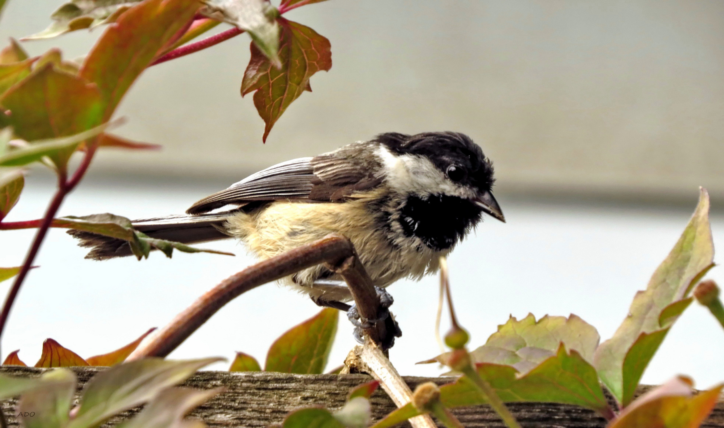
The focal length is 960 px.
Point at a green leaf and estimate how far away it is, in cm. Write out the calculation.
Location: (656, 302)
Edges: (607, 386), (707, 193)
Size in the image = √((707 - 607)² + (386 - 193)²) = 217 px
Real size ≈ 6.2 cm
Distance from the camera = focal length · real size / size in the image = 960 · 6.2 / 217 = 27.4 cm
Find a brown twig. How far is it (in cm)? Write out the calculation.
Location: (255, 279)
Edges: (127, 360), (353, 251)
Size in the image = √((353 - 127)² + (360 - 251)²) = 251 px
Real size ≈ 7.0 cm
Distance from the camera = focal length · real size / size in the image = 960 · 7.0 / 251 = 26.8 cm
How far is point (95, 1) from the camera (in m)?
0.273
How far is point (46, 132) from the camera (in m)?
0.243
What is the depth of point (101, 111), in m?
0.243
